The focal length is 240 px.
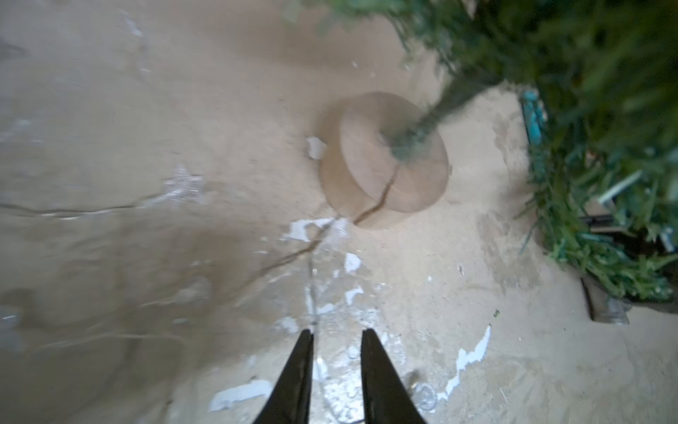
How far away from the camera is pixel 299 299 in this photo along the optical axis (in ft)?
0.56

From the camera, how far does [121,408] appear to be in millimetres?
127

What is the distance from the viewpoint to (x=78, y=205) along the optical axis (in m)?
0.14

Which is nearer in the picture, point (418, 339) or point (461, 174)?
point (418, 339)

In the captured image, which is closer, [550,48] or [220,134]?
[550,48]

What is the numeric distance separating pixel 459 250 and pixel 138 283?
25.7 cm

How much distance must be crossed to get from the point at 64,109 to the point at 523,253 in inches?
16.26

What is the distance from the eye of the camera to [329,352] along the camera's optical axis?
168 millimetres

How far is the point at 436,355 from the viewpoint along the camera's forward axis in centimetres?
19.4

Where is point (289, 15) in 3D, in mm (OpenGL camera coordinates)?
(-50, 189, -247)

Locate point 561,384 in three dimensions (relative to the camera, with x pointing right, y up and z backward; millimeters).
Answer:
(215, -158, -227)

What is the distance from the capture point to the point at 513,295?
238 mm

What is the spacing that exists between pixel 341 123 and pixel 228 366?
0.16 metres

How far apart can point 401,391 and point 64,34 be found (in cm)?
29.0

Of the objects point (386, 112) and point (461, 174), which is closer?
point (386, 112)

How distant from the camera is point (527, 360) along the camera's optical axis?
8.73 inches

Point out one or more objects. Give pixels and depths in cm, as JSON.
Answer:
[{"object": "table", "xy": [147, 111], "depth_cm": 17.4}]

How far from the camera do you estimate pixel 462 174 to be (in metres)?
0.26
